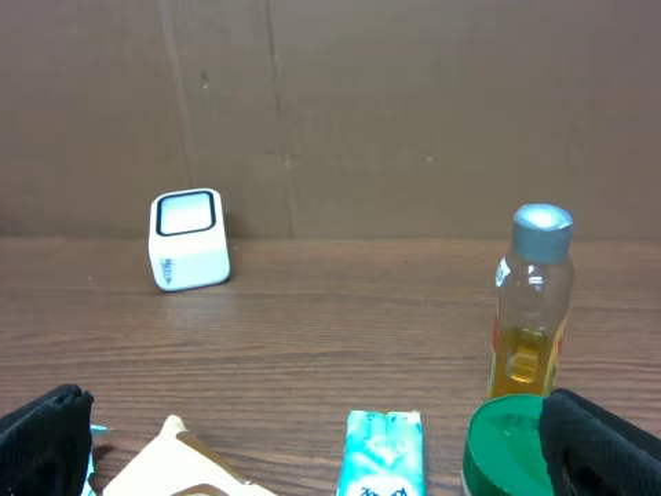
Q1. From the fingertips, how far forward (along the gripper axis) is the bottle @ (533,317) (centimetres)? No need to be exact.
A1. approx. 15 centimetres

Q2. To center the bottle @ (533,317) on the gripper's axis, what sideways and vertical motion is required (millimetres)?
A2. right: 123 millimetres; down: 78 millimetres

